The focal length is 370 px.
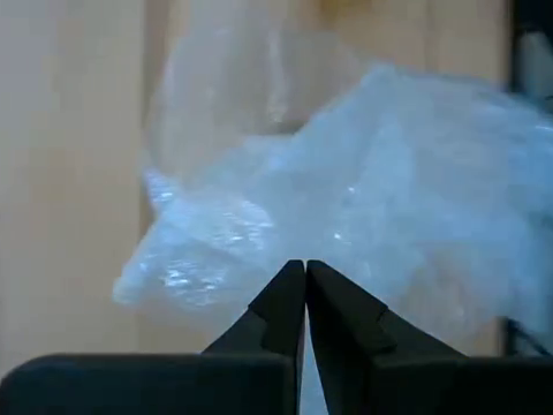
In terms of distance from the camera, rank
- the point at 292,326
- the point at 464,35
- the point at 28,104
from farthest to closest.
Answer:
1. the point at 464,35
2. the point at 28,104
3. the point at 292,326

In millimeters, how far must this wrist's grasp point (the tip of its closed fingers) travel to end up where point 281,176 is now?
150

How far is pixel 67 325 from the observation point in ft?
0.750

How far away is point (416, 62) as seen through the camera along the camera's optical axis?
0.292 meters

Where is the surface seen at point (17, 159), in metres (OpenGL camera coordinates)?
(-0.156, 0.029, -0.221)

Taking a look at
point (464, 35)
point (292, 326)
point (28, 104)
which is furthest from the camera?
point (464, 35)

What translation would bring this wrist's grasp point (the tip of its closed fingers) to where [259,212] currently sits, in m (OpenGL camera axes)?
(-0.020, 0.017, -0.139)

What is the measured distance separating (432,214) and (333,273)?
18.8cm

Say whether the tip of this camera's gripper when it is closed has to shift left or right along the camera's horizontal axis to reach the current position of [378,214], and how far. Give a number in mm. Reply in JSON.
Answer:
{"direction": "right", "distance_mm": 60}

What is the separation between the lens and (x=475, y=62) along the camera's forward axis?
0.307 meters

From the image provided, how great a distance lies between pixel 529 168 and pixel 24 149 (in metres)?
0.337

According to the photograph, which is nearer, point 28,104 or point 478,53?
point 28,104

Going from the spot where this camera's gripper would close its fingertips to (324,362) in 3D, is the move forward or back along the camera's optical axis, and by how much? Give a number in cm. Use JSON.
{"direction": "back", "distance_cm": 2.5}

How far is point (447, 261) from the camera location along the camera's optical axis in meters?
0.258

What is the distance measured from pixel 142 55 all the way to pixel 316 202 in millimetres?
147

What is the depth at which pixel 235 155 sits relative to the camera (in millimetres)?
254

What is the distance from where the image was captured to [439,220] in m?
0.257

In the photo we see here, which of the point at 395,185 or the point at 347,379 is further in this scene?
the point at 395,185

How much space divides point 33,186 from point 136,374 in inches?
9.19

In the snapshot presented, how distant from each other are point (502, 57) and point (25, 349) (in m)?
0.413

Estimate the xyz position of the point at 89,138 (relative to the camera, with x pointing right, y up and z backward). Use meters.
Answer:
(-0.117, 0.043, -0.231)

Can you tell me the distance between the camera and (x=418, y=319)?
0.834 feet

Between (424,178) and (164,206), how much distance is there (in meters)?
0.179

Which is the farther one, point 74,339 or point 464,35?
point 464,35

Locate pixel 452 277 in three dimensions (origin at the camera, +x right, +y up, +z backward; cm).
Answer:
(12.2, -4.9, -25.9)

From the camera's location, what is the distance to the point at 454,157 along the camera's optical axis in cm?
26.6

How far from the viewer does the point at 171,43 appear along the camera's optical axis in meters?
0.243
